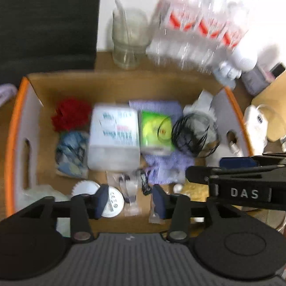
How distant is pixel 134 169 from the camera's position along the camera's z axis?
0.704ft

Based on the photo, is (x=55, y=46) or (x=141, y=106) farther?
(x=141, y=106)

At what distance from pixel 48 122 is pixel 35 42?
129 mm

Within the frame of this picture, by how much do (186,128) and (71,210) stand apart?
0.21 meters

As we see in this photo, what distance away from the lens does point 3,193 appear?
0.17 metres

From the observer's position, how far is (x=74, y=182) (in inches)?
7.92

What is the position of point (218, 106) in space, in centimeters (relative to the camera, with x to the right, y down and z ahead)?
(14.5, -6.9, 28.7)

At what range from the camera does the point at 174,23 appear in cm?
23.3

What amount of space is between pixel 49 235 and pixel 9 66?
0.916 feet

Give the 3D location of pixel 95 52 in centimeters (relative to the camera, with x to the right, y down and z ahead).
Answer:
(-6.9, -13.9, 21.4)

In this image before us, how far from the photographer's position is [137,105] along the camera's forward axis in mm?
267

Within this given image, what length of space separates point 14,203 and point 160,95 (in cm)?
25.4

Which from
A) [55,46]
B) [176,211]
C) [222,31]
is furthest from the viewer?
[222,31]

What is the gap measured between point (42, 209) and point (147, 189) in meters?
0.16

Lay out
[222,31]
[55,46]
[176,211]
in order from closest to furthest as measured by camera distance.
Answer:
[176,211], [55,46], [222,31]

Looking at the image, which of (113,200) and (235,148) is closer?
(113,200)

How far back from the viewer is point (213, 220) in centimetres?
6.7

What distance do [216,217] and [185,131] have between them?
18.4 cm

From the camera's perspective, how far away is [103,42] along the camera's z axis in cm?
29.8

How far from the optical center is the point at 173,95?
268 mm

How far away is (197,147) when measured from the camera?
0.24 metres

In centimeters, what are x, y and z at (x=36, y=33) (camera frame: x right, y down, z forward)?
(-14.3, -15.4, 15.3)

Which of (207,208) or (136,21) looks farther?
(136,21)
